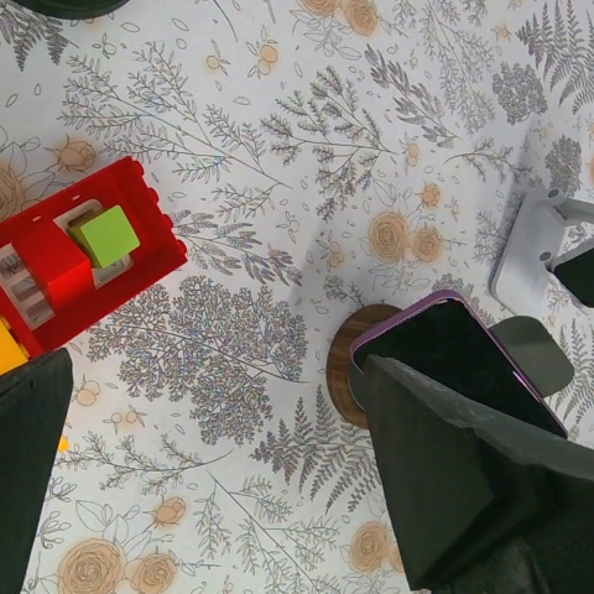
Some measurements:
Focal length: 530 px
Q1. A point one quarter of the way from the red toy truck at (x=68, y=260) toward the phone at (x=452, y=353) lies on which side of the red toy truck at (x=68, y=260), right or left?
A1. Right.

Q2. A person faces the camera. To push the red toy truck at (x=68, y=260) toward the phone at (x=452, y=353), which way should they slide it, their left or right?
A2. Left.

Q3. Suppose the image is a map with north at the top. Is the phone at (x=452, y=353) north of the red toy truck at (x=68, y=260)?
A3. No.

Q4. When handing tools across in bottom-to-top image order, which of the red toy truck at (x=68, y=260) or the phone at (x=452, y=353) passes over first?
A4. The phone.

